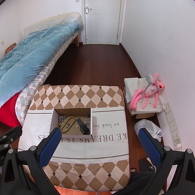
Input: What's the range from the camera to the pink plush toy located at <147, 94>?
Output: About 817mm.
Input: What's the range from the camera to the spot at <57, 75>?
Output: About 1337mm.
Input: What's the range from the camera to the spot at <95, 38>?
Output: About 2009mm.
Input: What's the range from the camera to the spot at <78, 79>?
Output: About 1283mm.
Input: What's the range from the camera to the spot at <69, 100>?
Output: About 507mm.
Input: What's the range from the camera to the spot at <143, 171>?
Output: About 555mm.
